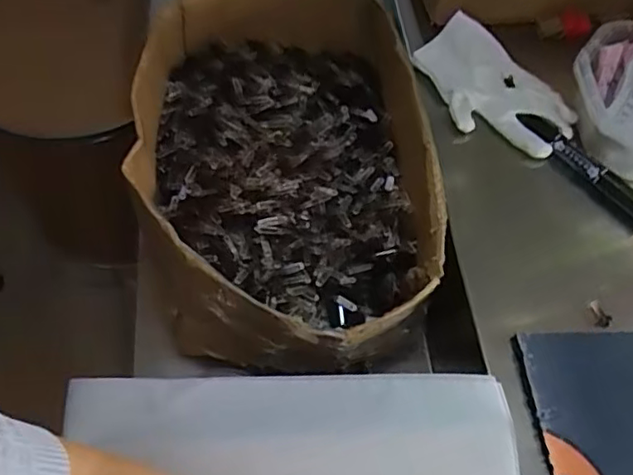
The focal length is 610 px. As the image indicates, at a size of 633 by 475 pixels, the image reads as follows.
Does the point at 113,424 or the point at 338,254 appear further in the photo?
the point at 338,254

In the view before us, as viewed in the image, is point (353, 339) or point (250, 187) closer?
point (353, 339)

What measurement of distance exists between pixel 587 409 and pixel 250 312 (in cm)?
27.0

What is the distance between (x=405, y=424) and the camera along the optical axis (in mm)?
417

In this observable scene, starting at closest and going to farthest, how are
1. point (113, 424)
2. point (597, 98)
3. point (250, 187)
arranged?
point (113, 424), point (597, 98), point (250, 187)

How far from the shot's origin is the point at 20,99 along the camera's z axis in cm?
110.1

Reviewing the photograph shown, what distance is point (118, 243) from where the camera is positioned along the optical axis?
1479mm

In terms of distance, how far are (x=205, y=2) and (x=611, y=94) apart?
44.2cm

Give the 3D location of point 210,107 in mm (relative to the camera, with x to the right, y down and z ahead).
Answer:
(-121, -147, 697)

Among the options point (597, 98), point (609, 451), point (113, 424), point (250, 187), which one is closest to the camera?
point (113, 424)

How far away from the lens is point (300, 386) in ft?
1.390

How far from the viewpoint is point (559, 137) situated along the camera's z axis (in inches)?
23.54

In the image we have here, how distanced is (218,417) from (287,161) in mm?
329

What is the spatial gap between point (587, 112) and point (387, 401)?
13.12 inches

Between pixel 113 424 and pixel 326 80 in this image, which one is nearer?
pixel 113 424

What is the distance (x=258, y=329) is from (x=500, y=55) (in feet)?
1.261

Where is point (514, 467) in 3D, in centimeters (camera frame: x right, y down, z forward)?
(13.6, 15.9, 42.4)

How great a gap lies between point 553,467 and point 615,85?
0.363 metres

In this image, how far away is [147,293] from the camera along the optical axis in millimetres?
684

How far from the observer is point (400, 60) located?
669mm

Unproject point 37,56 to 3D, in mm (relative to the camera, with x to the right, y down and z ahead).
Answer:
(-455, -293, 994)

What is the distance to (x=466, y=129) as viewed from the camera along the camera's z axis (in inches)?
23.91

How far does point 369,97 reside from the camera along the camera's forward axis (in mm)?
765
